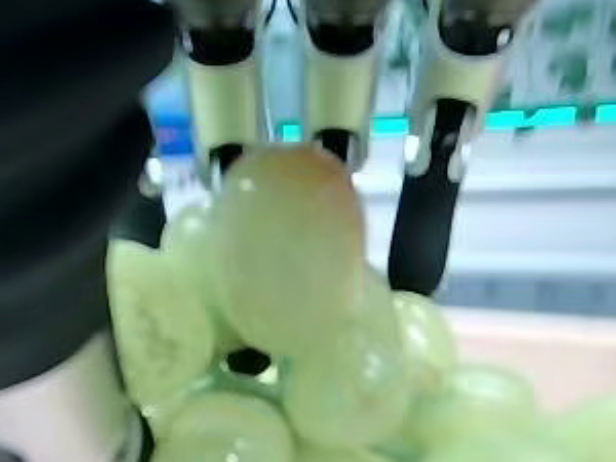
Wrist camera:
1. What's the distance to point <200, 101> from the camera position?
Approximately 140 mm
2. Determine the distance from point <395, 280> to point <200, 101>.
Approximately 65 mm
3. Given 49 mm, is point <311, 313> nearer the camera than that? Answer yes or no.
No
